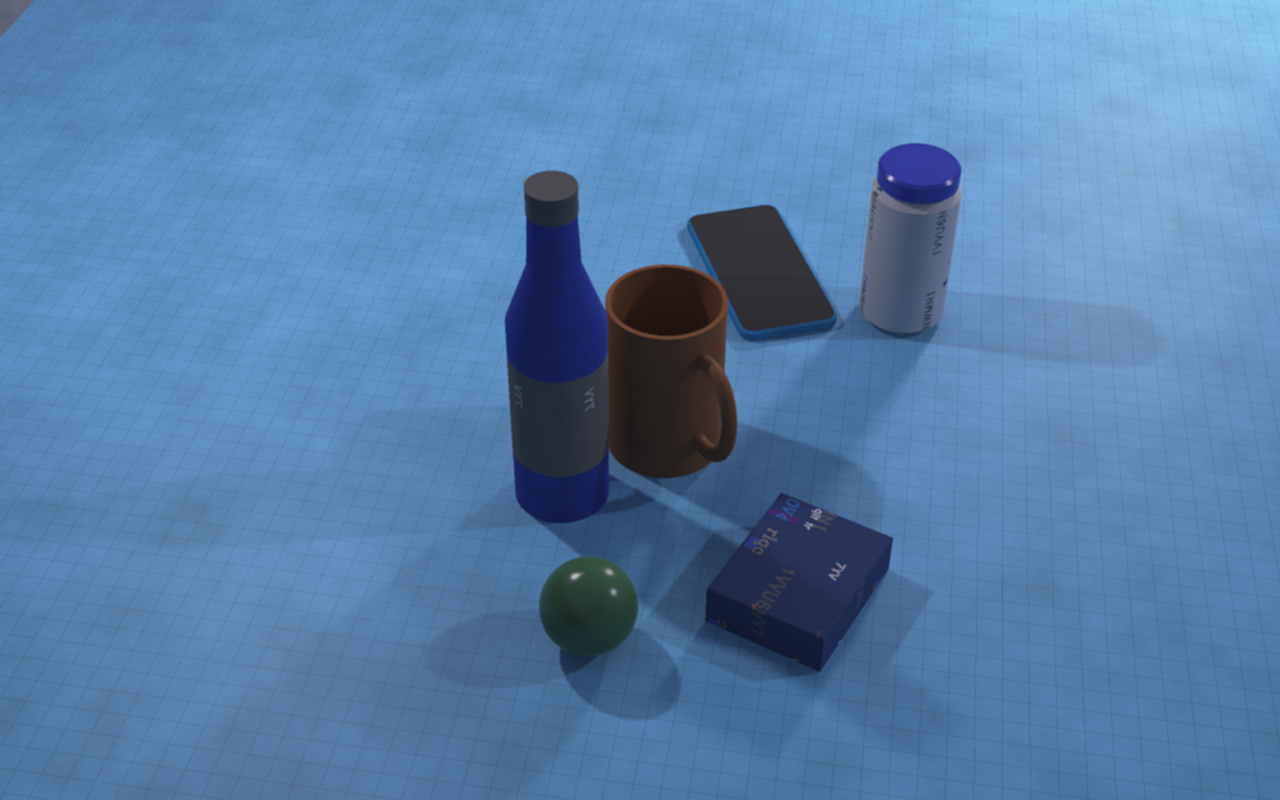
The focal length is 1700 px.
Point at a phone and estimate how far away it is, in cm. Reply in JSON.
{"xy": [761, 272], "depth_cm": 124.0}
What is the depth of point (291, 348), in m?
1.19
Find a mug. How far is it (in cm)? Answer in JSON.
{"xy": [668, 371], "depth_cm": 102.9}
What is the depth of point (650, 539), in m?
1.05
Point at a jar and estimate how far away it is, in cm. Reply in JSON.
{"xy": [910, 237], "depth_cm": 113.8}
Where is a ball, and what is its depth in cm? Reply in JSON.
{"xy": [588, 606], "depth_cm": 93.8}
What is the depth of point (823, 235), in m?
1.29
